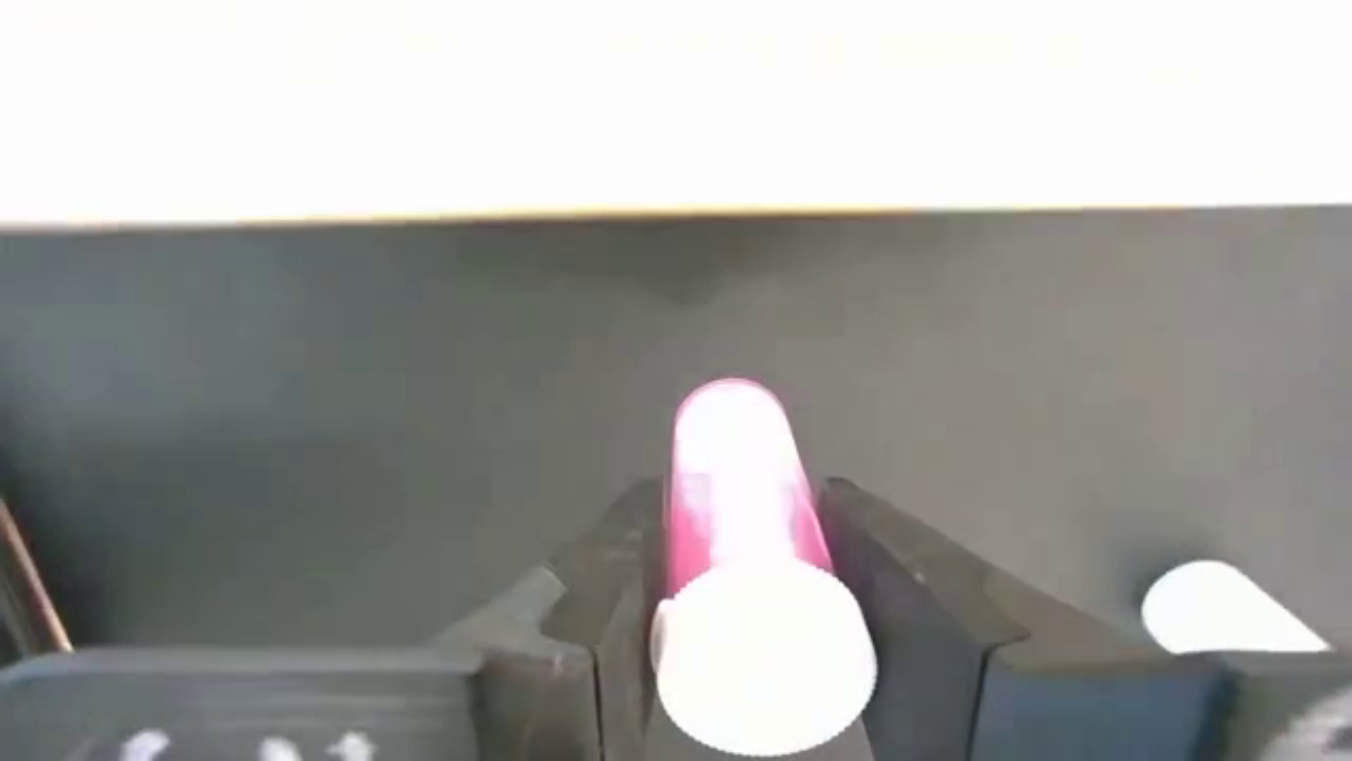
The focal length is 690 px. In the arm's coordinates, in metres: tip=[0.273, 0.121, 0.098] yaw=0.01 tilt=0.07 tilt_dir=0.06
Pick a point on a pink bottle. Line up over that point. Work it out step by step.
Pink bottle: at (736, 497)
Where the gripper would land: (745, 505)
Error right in the image ≈ -0.003 m
Error up in the image ≈ 0.007 m
Image right, in the arm's axes = (cos(yaw), sin(yaw)) = (cos(0.01), sin(0.01)) = (1.000, 0.010)
Image up, in the arm's axes = (-sin(yaw), cos(yaw)) = (-0.010, 1.000)
Move = error right × image right + error up × image up = -0.003 × (1.000, 0.010) + 0.007 × (-0.010, 1.000) = (-0.003, 0.007) m
Target = tip + move = (0.273, 0.121) + (-0.003, 0.007) = (0.270, 0.128) m
Distance to move = √((-0.003)² + 0.007²) = 0.008 m
Lined up to begin with (within 0.02 m)? 0.008 < 0.02, so yes
